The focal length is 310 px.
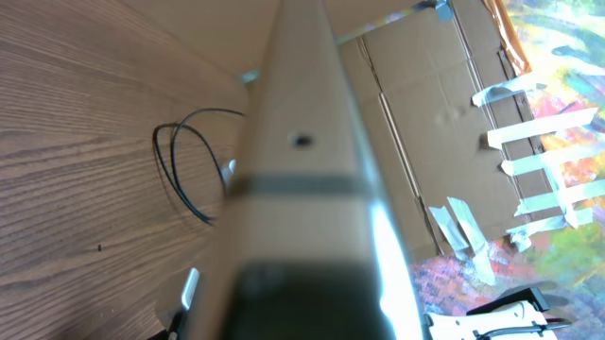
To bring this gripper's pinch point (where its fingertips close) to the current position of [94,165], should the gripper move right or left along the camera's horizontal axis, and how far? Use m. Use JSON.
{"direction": "left", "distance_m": 0.232}

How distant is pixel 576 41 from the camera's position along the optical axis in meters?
0.98

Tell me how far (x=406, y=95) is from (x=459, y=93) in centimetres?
17.4

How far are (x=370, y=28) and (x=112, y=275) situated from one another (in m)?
1.05

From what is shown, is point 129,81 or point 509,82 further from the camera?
point 509,82

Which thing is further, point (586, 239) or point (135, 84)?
point (586, 239)

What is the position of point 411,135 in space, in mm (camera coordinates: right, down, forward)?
(377, -122, 1067)

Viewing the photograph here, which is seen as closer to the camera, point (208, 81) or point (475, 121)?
point (208, 81)

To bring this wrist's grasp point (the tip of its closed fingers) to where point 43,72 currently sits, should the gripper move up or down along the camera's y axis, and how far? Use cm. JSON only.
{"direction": "up", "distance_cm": 13.7}

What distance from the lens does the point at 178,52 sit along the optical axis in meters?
0.66

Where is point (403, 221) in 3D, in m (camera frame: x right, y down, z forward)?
(0.356, 0.181, 1.094)

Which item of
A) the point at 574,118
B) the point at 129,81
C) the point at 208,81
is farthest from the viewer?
the point at 574,118

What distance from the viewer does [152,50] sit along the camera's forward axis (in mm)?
554

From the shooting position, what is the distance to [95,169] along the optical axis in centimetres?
34.1

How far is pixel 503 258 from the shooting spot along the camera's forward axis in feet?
3.48

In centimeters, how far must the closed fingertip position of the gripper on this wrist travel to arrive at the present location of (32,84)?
36.0

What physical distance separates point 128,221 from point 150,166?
102 millimetres

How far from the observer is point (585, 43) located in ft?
3.23

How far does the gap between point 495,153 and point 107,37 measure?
3.665 feet

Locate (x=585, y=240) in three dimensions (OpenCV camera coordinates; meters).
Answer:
(0.945, 0.234, 1.018)

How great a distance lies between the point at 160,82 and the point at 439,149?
2.928 ft

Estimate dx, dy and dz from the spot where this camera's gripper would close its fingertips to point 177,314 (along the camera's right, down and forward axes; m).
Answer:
(-0.086, 0.065, 0.114)

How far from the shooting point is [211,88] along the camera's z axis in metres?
0.77

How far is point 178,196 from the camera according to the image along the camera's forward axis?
472mm

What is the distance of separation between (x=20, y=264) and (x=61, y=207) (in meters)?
0.06

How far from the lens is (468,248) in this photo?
107.5 cm

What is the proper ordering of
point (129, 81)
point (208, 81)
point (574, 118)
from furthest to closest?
point (574, 118) > point (208, 81) > point (129, 81)
